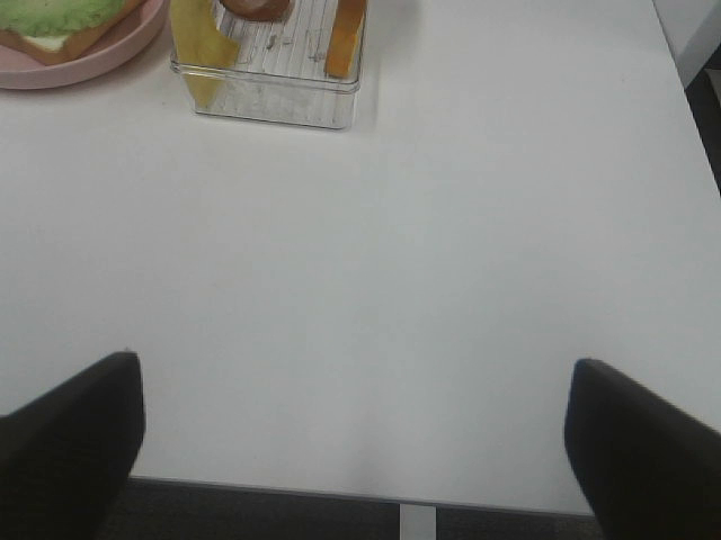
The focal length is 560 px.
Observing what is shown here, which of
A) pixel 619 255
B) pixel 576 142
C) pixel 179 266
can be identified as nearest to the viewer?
pixel 179 266

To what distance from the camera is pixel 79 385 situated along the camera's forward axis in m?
0.098

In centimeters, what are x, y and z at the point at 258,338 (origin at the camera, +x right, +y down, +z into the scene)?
(-6.2, 5.3, 33.9)

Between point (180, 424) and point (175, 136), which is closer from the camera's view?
point (180, 424)

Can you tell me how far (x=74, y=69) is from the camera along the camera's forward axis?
1.342 feet

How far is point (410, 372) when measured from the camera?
335 millimetres

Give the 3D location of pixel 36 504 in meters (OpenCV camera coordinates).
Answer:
(-0.046, 0.037, 0.081)

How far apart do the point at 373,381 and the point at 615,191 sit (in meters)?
0.235

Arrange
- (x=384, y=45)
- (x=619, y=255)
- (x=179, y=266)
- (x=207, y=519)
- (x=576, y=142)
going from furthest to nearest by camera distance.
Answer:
(x=384, y=45) > (x=576, y=142) > (x=619, y=255) > (x=179, y=266) > (x=207, y=519)

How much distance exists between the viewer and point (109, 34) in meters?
0.453

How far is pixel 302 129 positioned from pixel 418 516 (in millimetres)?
275

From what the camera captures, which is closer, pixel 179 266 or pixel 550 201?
pixel 179 266

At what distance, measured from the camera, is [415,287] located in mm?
365

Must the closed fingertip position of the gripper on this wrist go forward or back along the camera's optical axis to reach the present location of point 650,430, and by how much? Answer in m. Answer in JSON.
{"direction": "back", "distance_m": 0.028}

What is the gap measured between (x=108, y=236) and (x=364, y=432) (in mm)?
205

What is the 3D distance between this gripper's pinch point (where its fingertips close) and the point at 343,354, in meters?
0.220

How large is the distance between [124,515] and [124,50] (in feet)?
1.054

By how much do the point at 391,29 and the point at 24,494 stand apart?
1.569 ft

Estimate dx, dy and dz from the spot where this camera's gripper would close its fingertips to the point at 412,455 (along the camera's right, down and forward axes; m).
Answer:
(0.028, 0.082, 0.191)

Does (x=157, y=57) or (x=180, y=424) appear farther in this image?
(x=157, y=57)

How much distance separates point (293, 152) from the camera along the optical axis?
415 mm

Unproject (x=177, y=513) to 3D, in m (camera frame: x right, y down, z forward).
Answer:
(-0.094, 0.135, 0.291)

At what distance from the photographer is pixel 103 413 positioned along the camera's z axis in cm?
10.0

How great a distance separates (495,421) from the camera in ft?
1.066

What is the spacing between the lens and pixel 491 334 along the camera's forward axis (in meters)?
0.352

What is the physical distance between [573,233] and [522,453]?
16.0 cm

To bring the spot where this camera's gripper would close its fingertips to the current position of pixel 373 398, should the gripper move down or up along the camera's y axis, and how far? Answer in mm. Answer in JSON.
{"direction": "down", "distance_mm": 55}
